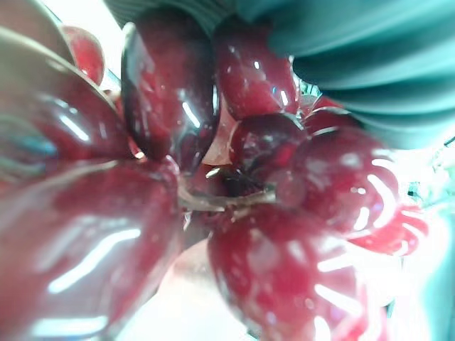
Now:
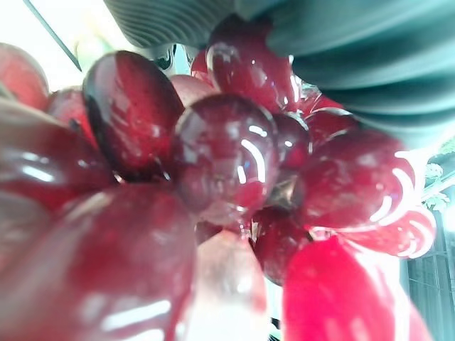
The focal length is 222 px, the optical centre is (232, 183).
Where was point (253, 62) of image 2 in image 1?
moved
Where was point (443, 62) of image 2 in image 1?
on the gripper
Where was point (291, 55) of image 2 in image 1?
on the gripper
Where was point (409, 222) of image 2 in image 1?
on the gripper
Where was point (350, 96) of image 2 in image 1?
on the gripper
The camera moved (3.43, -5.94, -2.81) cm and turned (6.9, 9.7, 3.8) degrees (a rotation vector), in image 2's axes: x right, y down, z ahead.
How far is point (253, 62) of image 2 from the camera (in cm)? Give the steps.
Match in image 1: it moved, so can't triangulate
Estimated depth ≈ 5.8 cm
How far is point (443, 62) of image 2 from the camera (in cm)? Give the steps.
Match in image 1: it moves with the camera, so can't triangulate
Estimated depth ≈ 4.1 cm
